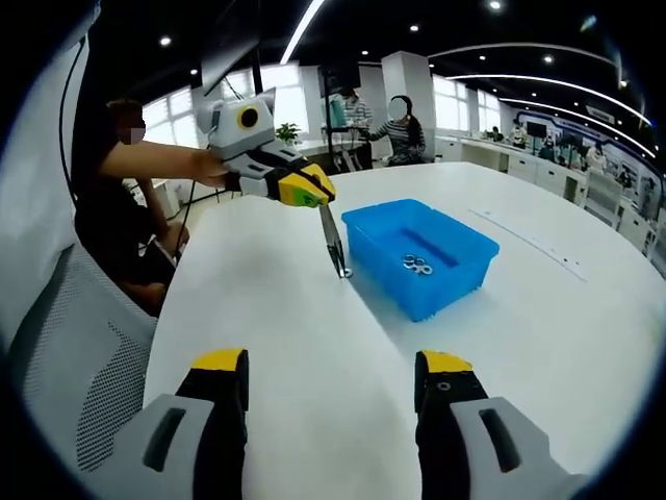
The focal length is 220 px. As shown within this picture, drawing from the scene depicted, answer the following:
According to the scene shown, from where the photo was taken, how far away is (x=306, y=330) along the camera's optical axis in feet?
0.643

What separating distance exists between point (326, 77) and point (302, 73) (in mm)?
2699

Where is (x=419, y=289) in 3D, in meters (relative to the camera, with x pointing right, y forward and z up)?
(0.068, 0.165, -0.028)

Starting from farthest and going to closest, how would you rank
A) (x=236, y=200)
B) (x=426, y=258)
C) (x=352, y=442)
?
(x=236, y=200) > (x=426, y=258) > (x=352, y=442)

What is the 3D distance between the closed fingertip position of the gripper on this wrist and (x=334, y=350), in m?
0.054

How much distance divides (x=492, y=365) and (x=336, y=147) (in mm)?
2160

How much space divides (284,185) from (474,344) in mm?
227

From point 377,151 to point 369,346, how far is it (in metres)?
4.585

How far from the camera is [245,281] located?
26.9 cm

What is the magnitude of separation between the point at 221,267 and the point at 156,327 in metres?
0.139

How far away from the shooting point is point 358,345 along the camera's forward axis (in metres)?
0.177

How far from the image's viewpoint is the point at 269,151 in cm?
23.4

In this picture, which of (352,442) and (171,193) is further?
(171,193)

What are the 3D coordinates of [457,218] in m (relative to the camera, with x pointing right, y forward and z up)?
(0.232, 0.365, 0.068)

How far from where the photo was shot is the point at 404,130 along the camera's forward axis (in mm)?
1685

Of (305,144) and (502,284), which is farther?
(305,144)

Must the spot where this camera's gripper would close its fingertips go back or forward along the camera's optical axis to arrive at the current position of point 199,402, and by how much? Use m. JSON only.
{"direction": "back", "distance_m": 0.075}

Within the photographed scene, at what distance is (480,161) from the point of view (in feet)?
7.965

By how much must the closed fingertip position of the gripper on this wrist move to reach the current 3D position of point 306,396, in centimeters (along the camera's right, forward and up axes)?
(-2.5, 1.4, -4.6)

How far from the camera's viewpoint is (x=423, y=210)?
29.5cm

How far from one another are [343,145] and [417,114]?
2467 mm

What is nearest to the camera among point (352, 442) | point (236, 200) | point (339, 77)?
point (352, 442)

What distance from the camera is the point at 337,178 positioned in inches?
26.78

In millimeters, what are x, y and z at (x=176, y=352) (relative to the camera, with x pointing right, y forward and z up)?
(-168, 171, -105)

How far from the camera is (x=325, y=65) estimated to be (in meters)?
1.383

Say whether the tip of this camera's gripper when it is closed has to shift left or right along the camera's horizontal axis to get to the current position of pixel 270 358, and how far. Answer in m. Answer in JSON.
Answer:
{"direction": "left", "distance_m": 0.061}
